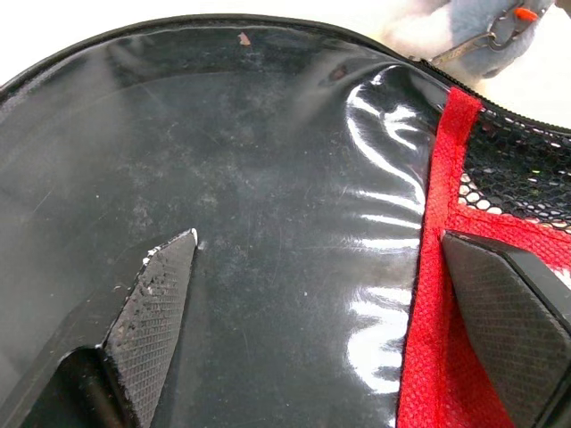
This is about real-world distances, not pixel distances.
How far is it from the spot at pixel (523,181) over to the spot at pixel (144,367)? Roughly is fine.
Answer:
About 12 cm.
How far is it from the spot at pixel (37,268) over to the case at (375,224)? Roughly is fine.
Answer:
About 10 cm.
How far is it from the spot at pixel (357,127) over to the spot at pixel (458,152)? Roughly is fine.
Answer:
About 3 cm.
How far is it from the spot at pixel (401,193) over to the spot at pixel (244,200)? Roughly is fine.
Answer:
About 5 cm.
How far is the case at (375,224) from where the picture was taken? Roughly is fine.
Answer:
About 11 cm.
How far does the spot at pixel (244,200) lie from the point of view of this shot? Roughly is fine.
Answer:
About 11 cm.
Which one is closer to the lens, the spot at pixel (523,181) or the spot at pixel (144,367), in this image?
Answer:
The spot at pixel (144,367).
